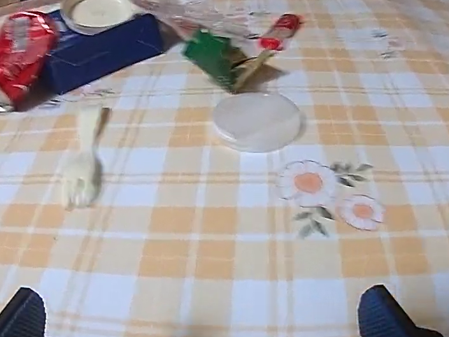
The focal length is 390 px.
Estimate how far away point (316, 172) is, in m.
0.238
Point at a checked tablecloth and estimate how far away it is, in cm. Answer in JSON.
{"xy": [425, 277], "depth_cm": 17.5}
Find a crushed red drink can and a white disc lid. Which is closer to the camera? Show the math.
Crushed red drink can: at (14, 61), depth ≈ 30.8 cm
White disc lid: at (257, 121), depth ≈ 27.0 cm
Compare the depths: 27.0 < 30.8
Answer: white disc lid
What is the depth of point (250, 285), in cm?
18.7
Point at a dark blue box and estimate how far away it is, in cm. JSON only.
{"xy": [107, 51], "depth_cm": 35.1}
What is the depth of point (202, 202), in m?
0.231
